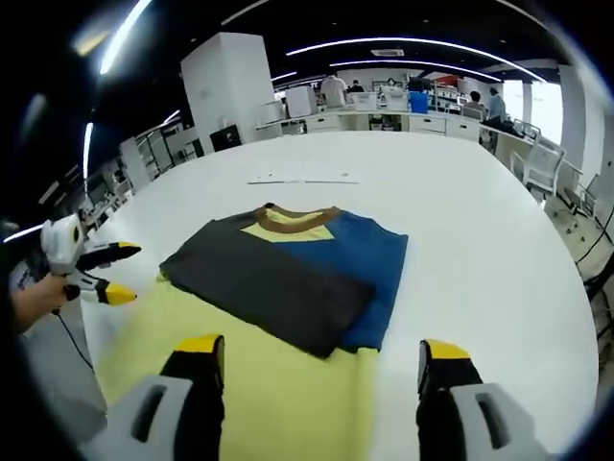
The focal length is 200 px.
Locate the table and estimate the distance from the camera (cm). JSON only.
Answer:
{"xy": [480, 221], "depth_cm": 24.0}

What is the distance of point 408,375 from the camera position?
0.406 feet

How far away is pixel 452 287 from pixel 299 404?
0.592 feet

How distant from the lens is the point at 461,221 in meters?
0.247

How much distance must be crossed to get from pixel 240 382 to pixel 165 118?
22.476ft

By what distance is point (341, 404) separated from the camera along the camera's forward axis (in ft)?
0.382

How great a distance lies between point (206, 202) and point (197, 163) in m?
0.890

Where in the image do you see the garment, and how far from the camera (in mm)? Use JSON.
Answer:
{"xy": [288, 274], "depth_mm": 223}

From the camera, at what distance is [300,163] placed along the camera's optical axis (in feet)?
1.775

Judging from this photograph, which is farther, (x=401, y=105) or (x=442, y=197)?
(x=401, y=105)

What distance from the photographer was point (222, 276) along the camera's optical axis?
23.5 centimetres

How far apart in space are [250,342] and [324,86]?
4630 mm

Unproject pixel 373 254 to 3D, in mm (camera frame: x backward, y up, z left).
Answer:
(-223, -10, -64)

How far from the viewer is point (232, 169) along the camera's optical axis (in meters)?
0.661

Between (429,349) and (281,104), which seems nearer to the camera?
(429,349)

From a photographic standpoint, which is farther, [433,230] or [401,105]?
[401,105]

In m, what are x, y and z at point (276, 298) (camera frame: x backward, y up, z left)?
(-0.199, -0.053, 0.041)

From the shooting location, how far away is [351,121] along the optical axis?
7.369ft

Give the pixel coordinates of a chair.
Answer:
[542,163]

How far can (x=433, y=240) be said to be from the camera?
23.0 centimetres
